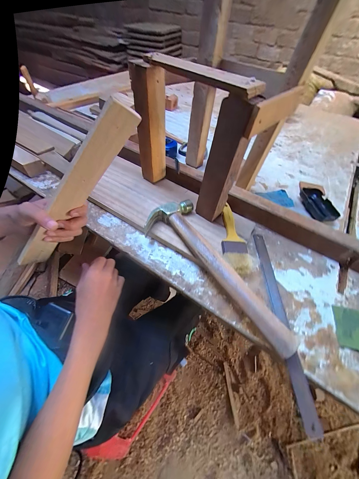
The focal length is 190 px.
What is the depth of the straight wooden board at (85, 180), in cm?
27.8
